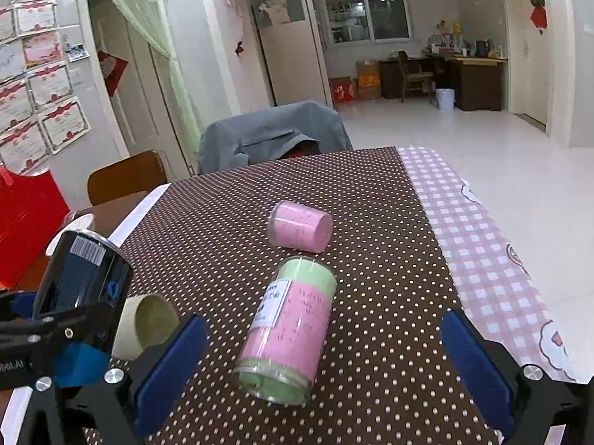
- Do you think the tabletop at <370, 436> or the smaller pink canister at <301, 226> is closer to the camera?
A. the smaller pink canister
B. the tabletop
- B
- How wide do my fingers need to spread to hold the smaller pink canister at <301, 226>?
A. 3 cm
B. 6 cm
C. 2 cm
D. 11 cm
- B
- the depth at the pink-and-green canister at <287, 327>?
A. 11 cm
B. 23 cm
- B
- I'm curious how long the smaller pink canister at <301, 226> is.
A. 5 cm
B. 3 cm
C. 9 cm
D. 1 cm
- C
